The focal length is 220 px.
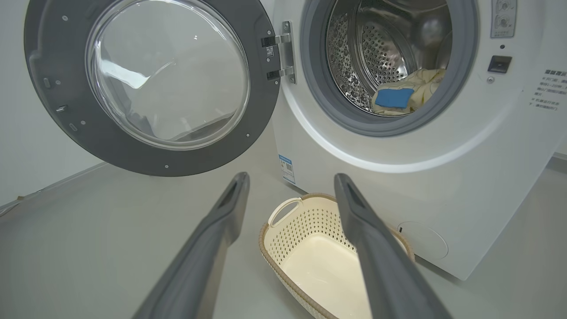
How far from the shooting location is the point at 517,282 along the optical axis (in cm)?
47.1

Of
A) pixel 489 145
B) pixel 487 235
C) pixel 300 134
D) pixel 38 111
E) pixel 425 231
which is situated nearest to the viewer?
pixel 489 145

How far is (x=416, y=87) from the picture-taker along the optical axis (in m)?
0.467

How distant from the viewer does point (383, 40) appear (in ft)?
2.147

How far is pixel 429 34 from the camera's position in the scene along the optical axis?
576 mm

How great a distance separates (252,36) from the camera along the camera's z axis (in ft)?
1.457

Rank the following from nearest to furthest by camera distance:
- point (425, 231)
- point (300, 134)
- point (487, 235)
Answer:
point (487, 235)
point (425, 231)
point (300, 134)

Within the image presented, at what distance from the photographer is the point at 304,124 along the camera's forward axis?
0.582 meters

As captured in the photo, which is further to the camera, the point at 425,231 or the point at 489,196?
the point at 425,231

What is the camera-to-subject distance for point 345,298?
488mm

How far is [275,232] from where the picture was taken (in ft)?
1.693

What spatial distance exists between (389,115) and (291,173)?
1.134 ft

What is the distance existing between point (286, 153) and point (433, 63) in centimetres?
48.2

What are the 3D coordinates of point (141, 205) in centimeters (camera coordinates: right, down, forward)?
(-52.7, 11.6, 81.8)

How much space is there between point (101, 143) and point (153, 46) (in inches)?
8.04

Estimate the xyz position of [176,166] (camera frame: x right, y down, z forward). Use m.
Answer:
(-0.235, -0.018, 0.490)

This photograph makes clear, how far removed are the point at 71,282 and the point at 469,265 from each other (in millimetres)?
996

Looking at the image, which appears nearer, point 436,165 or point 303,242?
point 436,165

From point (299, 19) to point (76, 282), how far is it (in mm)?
875

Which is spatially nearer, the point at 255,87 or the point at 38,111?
the point at 255,87

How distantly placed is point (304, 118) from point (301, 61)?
138mm

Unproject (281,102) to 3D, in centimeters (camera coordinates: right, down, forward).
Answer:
(-0.3, -19.8, 59.7)

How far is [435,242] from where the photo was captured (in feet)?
1.558
